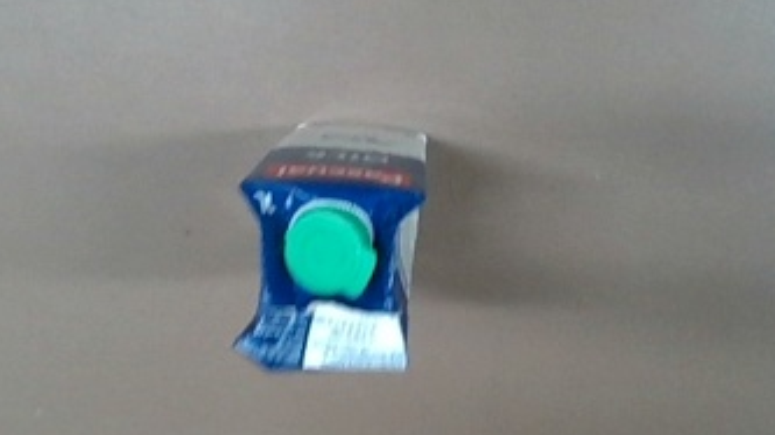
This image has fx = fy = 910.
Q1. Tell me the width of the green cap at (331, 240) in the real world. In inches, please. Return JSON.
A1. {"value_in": 1.3}

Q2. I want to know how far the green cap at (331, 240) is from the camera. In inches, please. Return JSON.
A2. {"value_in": 13.0}

